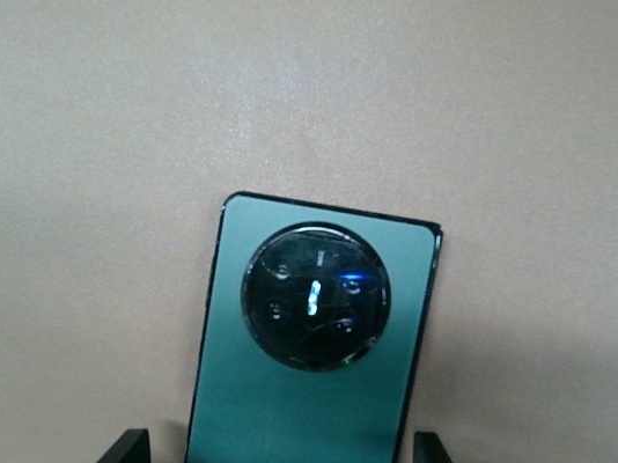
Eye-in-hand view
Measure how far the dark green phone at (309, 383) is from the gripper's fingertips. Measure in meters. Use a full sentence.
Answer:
The dark green phone at (309, 383) is located 0.031 m from the end effector's fingertips.
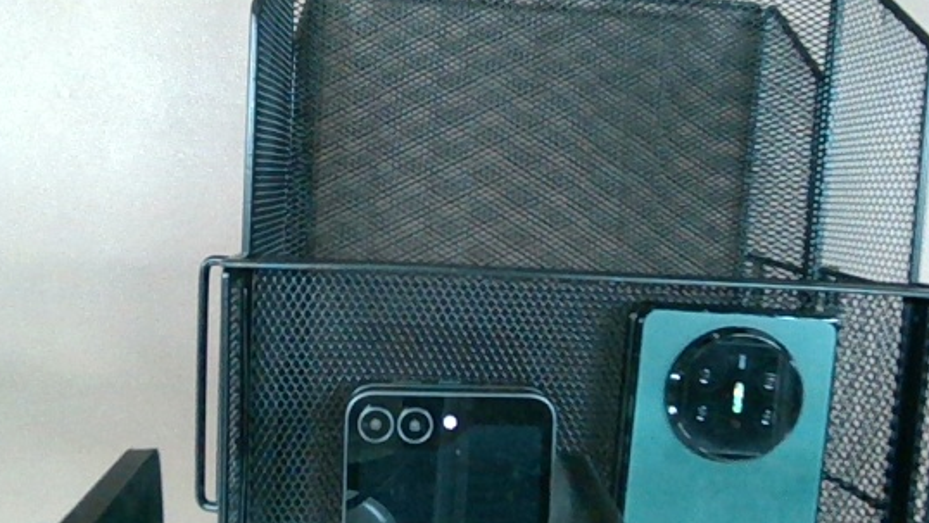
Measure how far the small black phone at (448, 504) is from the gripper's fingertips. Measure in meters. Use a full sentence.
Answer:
The small black phone at (448, 504) is located 0.078 m from the end effector's fingertips.
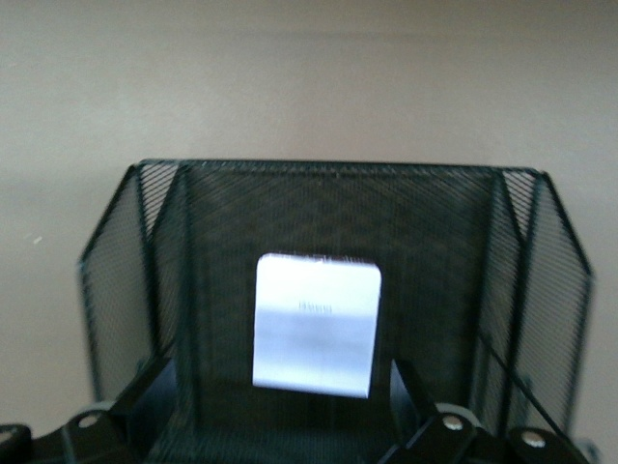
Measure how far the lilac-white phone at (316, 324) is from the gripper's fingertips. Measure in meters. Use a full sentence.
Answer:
The lilac-white phone at (316, 324) is located 0.066 m from the end effector's fingertips.
